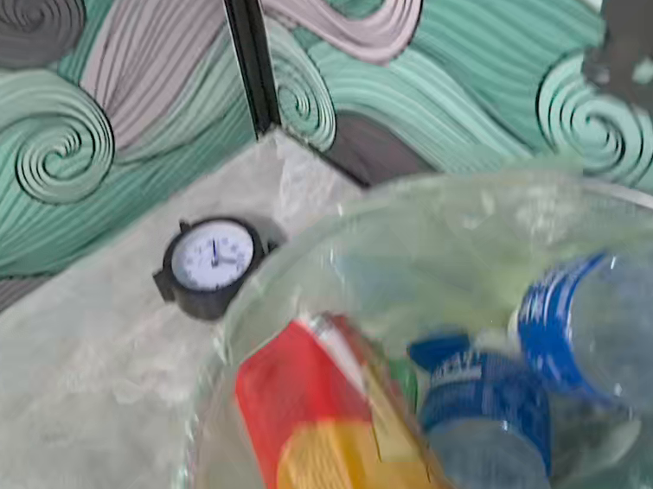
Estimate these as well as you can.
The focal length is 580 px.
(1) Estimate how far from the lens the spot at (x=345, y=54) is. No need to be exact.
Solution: 64 centimetres.
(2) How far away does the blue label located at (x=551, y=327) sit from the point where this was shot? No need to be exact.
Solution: 21 centimetres.
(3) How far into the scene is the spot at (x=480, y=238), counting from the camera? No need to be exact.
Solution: 27 centimetres.
